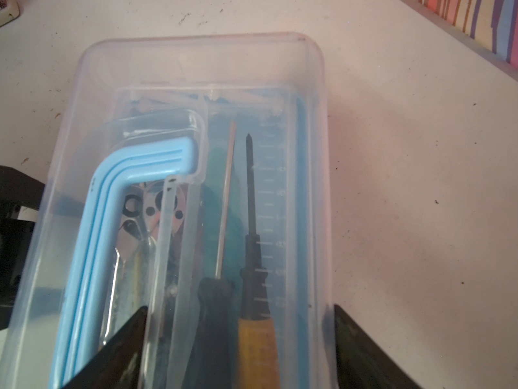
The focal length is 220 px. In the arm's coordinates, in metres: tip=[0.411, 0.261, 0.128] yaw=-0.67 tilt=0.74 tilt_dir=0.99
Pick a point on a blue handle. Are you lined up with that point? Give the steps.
Blue handle: pixel (88, 236)
Going straight down, the gripper lands at: (243, 285)
Offset right in the image ≈ -0.064 m
Offset up in the image ≈ 0.033 m
Image right, in the arm's axes = (cos(yaw), sin(yaw)) = (cos(-0.67), sin(-0.67)) = (0.784, -0.621)
Image up, in the arm's axes = (-sin(yaw), cos(yaw)) = (0.621, 0.784)
Move = offset right × image right + offset up × image up = -0.064 × (0.784, -0.621) + 0.033 × (0.621, 0.784) = (-0.030, 0.066) m
New position = tip + move = (0.411, 0.261) + (-0.030, 0.066) = (0.381, 0.327) m
Length of the move = √((-0.030)² + 0.066²) = 0.072 m
Lined up (within 0.02 m)? 0.072 ≥ 0.02, so no
